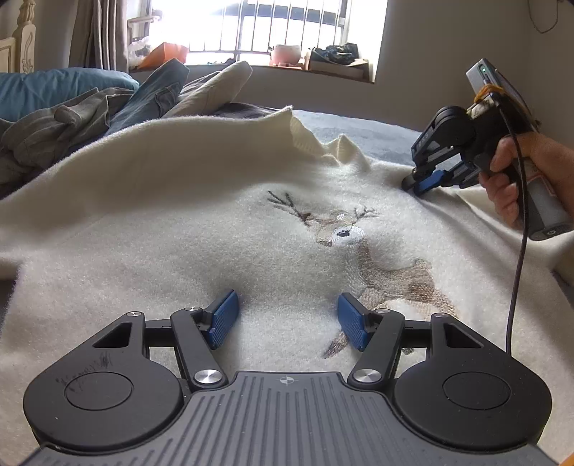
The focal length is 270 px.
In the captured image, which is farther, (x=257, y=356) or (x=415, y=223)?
(x=415, y=223)

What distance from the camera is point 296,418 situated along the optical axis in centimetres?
4.9

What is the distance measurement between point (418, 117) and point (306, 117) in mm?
1092

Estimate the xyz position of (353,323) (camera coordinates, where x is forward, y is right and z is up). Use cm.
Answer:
(11.7, 3.0, -4.0)

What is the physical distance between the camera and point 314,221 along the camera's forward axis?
22.7 cm

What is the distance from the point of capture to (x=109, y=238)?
176 millimetres

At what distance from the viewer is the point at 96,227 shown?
0.183 metres

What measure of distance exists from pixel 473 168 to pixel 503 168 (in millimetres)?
62

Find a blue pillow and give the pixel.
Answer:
(53, 85)

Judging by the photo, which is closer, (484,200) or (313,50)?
(484,200)

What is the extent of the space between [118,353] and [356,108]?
5.115 ft

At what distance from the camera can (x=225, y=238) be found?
19.3cm

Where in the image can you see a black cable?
[521, 258]

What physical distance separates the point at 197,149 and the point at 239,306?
0.187 m

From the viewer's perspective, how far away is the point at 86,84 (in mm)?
446

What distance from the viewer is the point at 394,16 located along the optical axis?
104.3 cm

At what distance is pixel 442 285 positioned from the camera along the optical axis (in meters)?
0.178

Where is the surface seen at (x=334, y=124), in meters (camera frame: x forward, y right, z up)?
(0.637, 0.116, 0.282)

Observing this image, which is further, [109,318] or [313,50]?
[313,50]
